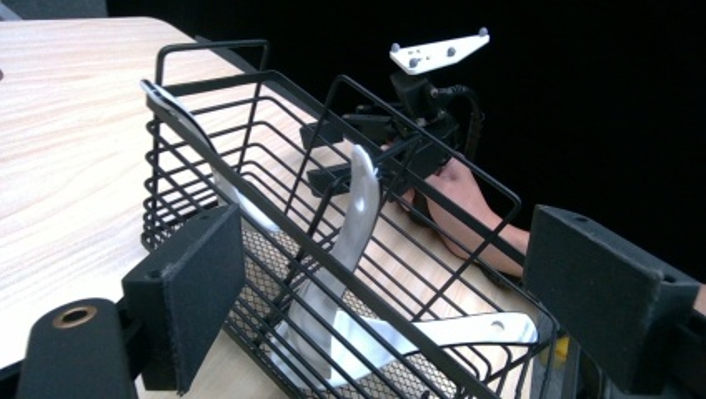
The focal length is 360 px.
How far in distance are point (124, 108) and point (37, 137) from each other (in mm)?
76

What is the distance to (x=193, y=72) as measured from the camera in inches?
16.86

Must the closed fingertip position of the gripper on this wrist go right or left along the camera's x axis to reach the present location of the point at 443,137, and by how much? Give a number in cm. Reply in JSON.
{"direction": "right", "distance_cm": 6.2}

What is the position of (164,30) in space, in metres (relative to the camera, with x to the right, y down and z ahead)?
(-0.252, -0.226, 0.478)

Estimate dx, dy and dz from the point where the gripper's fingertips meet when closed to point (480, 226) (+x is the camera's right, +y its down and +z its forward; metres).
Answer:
(0.052, 0.006, 0.061)

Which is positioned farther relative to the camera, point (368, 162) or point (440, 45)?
point (440, 45)

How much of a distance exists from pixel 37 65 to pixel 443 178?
0.393 meters

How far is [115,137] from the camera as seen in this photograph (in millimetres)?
306

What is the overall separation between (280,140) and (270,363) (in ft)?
0.840

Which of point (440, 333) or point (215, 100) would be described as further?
point (215, 100)

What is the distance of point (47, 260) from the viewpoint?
213mm

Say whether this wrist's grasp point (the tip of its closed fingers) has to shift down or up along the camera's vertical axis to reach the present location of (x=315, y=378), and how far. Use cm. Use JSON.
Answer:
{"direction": "down", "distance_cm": 7.1}

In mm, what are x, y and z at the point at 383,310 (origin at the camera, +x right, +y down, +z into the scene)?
(10, 36, 118)

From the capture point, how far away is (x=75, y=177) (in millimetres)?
263

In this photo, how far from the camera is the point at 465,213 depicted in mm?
178

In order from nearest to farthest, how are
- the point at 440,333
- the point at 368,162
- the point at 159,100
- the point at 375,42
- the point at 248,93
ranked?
the point at 368,162 < the point at 159,100 < the point at 440,333 < the point at 248,93 < the point at 375,42

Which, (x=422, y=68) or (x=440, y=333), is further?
(x=422, y=68)

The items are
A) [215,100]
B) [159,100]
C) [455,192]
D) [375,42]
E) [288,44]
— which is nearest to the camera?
[159,100]

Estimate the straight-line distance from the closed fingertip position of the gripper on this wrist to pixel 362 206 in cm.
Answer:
0.9

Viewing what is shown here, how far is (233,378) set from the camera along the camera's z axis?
20.4cm

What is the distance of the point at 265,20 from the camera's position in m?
1.330

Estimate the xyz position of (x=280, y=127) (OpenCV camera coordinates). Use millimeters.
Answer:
(-82, -82, 408)

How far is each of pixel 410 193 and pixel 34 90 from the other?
0.348m

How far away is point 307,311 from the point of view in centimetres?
15.4

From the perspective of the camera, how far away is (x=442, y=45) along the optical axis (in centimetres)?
29.4

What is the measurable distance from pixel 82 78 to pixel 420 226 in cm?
36.2

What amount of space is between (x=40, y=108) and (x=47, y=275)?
173 mm
